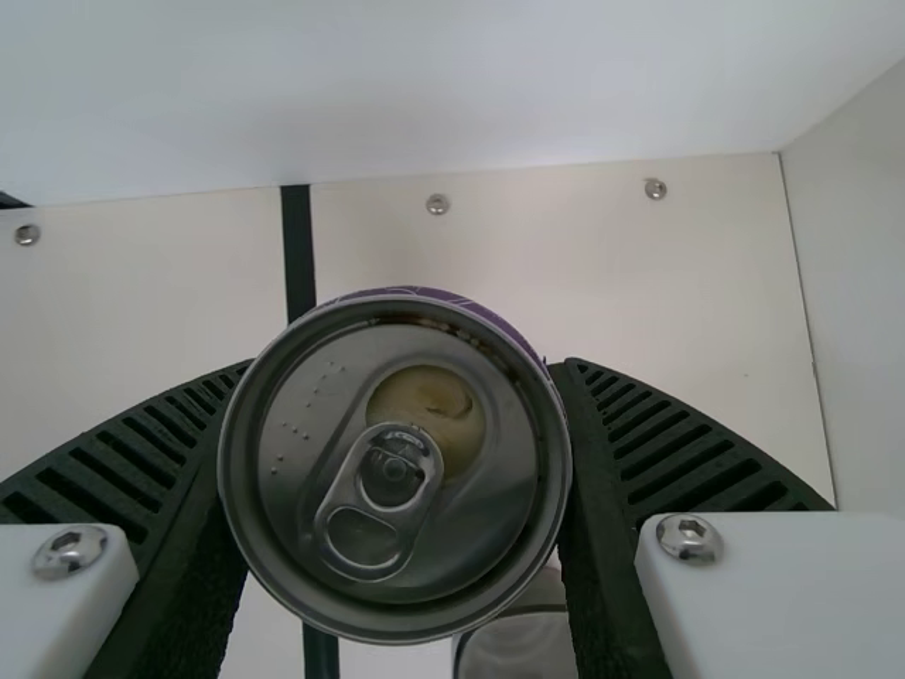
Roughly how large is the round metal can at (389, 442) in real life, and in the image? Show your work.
True size ~ 5.3 cm
Edge pixels: (347, 295), (444, 635)
Size in pixels = sqrt((444 - 347)**2 + (635 - 295)**2) = 354 px
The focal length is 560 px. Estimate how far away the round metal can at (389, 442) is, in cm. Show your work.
Depth = focal length * true size / size in pixels = 560 * 5.3 / 354 = 8.4 cm
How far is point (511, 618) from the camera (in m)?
0.20
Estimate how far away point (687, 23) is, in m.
0.23
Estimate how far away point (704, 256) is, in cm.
34.6
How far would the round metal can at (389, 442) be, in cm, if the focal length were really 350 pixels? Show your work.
Depth = focal length * true size / size in pixels = 350 * 5.3 / 354 = 5.2 cm
